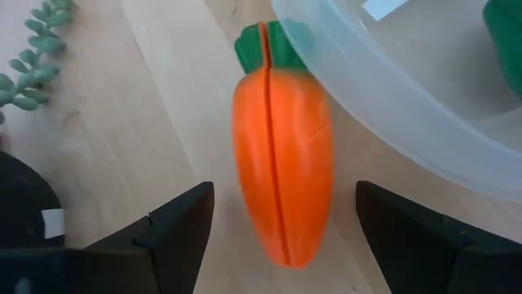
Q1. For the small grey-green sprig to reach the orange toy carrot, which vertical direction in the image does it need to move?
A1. down

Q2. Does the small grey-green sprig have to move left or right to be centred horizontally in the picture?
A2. right

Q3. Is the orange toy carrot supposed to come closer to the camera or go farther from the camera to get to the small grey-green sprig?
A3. farther

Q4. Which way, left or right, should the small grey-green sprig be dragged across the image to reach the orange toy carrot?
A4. right

